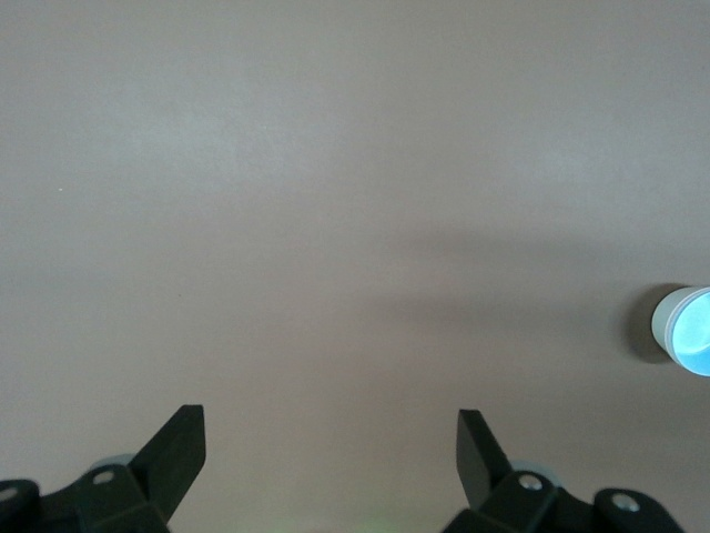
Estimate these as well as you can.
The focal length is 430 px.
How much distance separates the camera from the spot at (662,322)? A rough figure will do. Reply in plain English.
Estimated at 58 centimeters.

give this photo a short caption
open black gripper above a bare grey surface

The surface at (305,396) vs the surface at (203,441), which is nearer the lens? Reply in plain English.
The surface at (203,441) is nearer the lens.

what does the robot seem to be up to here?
it's not clear, but the open gripper may be about to go for something on the surface.

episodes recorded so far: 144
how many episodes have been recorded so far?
144 episodes

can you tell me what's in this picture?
a black two-fingered gripper is open over a plain greyish surface, with a white cup-like object with a light blue inside at the right edge.

